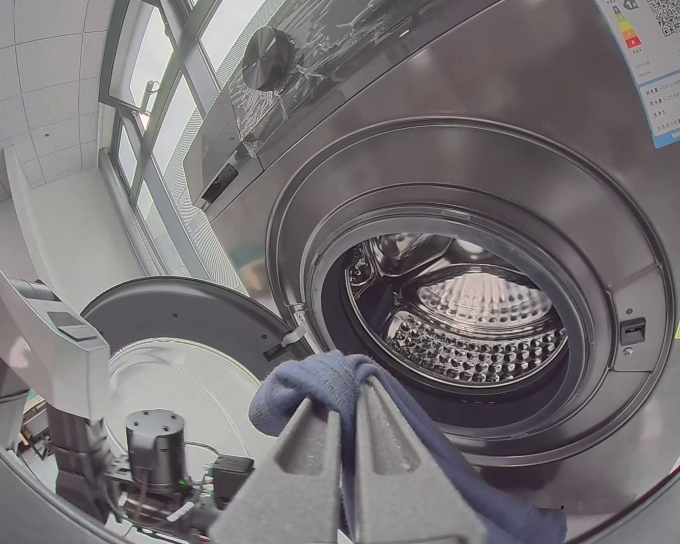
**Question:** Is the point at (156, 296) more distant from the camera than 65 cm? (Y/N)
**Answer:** N

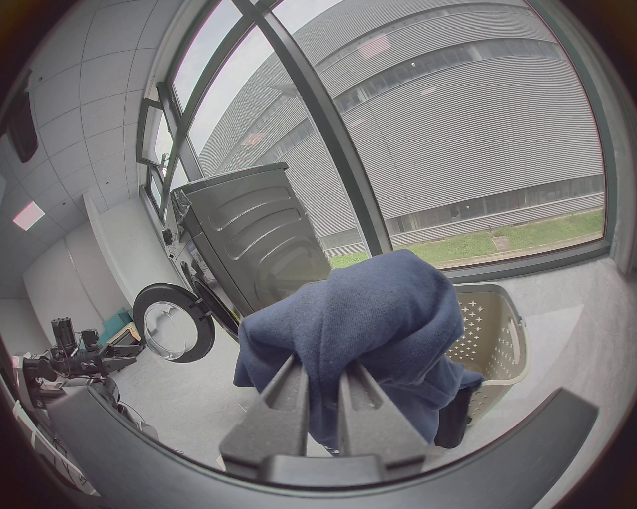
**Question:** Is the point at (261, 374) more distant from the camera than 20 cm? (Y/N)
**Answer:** N

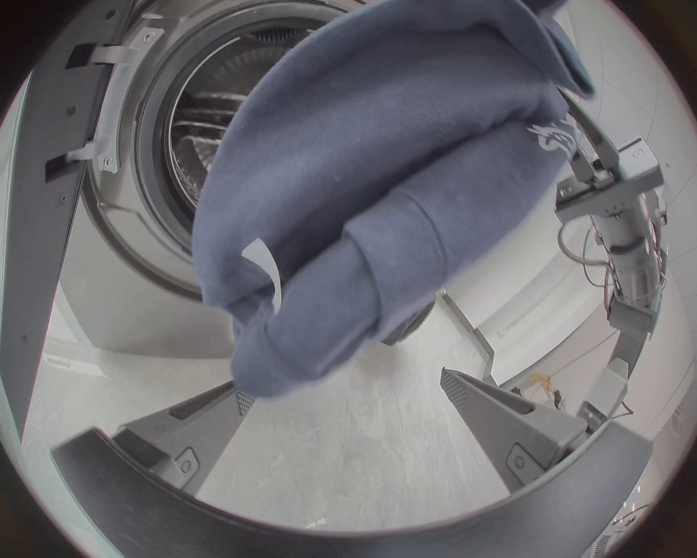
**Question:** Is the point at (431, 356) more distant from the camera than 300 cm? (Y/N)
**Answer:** N

